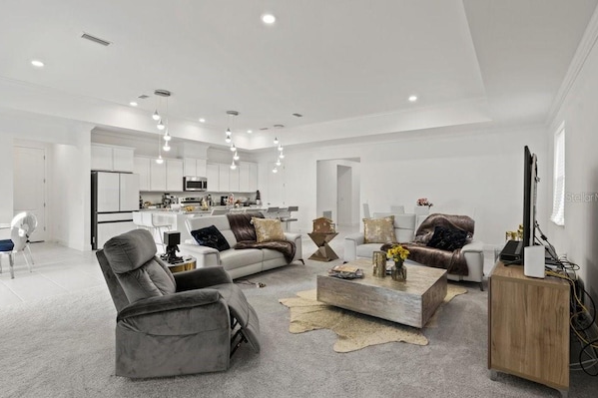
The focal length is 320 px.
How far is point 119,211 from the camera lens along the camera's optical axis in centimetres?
700

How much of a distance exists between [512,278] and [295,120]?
20.5 feet

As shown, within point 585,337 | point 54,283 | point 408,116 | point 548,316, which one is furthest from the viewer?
point 408,116

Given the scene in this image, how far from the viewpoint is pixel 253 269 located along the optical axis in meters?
4.47

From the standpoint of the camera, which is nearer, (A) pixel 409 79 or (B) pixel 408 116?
(A) pixel 409 79

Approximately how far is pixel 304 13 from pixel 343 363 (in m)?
3.08

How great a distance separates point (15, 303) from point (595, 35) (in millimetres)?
6128

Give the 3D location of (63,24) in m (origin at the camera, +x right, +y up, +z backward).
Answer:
(-2.44, 1.81, -3.26)

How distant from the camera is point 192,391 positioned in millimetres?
1971

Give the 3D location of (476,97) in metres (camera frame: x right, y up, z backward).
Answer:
(3.19, 1.83, -5.71)

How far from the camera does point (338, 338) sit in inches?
105

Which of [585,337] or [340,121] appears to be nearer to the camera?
[585,337]

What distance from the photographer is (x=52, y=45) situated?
375cm

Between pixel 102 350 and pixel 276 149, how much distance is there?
25.3 ft

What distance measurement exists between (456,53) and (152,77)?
4.23 metres

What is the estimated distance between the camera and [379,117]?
708 cm

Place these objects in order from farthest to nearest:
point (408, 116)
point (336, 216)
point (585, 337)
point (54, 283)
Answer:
point (336, 216) > point (408, 116) > point (54, 283) > point (585, 337)

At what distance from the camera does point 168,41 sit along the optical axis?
361 cm

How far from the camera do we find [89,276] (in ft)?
15.2

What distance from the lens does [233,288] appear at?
273 cm

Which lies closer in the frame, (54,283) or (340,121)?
(54,283)

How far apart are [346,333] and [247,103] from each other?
473 cm

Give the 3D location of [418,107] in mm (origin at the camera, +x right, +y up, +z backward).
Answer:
(2403, 1846, -6383)
